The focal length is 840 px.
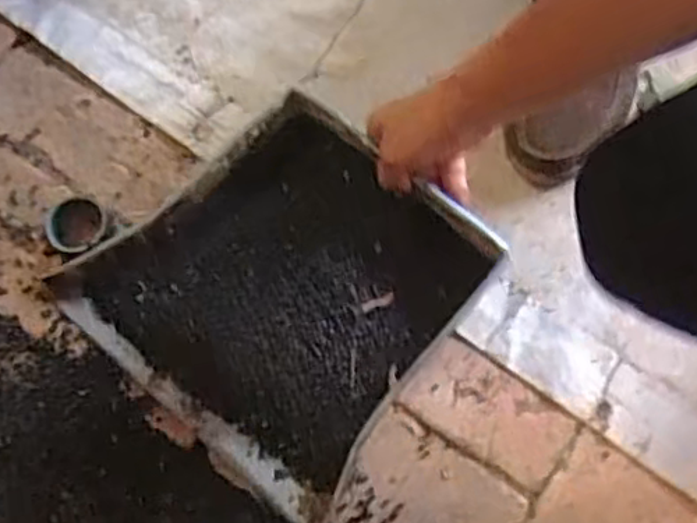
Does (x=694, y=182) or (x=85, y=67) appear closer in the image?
(x=694, y=182)

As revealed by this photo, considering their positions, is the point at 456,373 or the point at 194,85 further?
the point at 194,85

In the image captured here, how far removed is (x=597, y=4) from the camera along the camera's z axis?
0.435m

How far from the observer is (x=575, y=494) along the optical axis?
0.616 meters

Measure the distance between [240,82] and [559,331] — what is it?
13.31 inches

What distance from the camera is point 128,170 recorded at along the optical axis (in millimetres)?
713

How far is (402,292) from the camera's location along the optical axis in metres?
0.605

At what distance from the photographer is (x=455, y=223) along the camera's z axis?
596 mm

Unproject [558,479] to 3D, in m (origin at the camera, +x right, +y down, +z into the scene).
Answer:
(0.156, 0.161, 0.620)

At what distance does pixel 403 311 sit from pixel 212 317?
0.444 ft

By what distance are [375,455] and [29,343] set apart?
0.281 m

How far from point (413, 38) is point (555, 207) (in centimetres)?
19.4

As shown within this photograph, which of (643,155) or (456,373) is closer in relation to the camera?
(643,155)

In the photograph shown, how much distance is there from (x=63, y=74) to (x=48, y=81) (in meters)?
0.014

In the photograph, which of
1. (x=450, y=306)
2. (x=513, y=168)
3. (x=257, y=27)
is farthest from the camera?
(x=257, y=27)

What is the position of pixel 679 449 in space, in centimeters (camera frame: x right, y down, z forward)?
(24.5, 13.9, 60.9)

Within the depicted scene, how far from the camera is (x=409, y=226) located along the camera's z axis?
0.616 meters

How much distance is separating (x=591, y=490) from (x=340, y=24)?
0.434 metres

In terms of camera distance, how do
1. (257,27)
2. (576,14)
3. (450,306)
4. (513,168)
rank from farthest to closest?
1. (257,27)
2. (513,168)
3. (450,306)
4. (576,14)

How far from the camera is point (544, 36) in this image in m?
0.450

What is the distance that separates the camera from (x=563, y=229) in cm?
66.6

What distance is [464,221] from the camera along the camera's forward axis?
588mm

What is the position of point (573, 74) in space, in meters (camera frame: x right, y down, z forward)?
(0.129, -0.107, 0.471)
